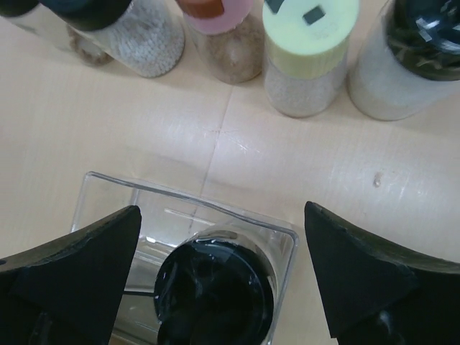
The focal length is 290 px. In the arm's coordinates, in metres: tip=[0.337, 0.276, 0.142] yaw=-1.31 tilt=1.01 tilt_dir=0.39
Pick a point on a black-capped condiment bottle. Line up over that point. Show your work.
Black-capped condiment bottle: at (406, 70)
Where the gripper would land: (249, 210)
Error right in the picture ≈ 0.098 m
Error up in the picture ≈ 0.071 m
Picture right, in the arm's axes = (cos(yaw), sin(yaw)) = (cos(-1.31), sin(-1.31)) = (0.258, -0.966)
Picture up, in the arm's axes = (-sin(yaw), cos(yaw)) = (0.966, 0.258)
Move = error right * picture right + error up * picture up = 0.098 * (0.258, -0.966) + 0.071 * (0.966, 0.258) = (0.094, -0.076) m
New position = tip + move = (0.337, 0.276) + (0.094, -0.076) = (0.431, 0.200) m
Length of the move = sqrt(0.094^2 + (-0.076)^2) = 0.121 m
Lined up to begin with (within 0.02 m)? 0.121 >= 0.02, so no
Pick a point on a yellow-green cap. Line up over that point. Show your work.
Yellow-green cap: at (307, 31)
Where the gripper would land: (249, 210)
Error right in the picture ≈ 0.047 m
Error up in the picture ≈ 0.086 m
Picture right, in the arm's axes = (cos(yaw), sin(yaw)) = (cos(-1.31), sin(-1.31)) = (0.258, -0.966)
Picture up, in the arm's axes = (-sin(yaw), cos(yaw)) = (0.966, 0.258)
Move = error right * picture right + error up * picture up = 0.047 * (0.258, -0.966) + 0.086 * (0.966, 0.258) = (0.095, -0.023) m
New position = tip + move = (0.337, 0.276) + (0.095, -0.023) = (0.432, 0.253) m
Length of the move = sqrt(0.095^2 + (-0.023)^2) = 0.098 m
Lined up to begin with (within 0.02 m)? 0.098 >= 0.02, so no
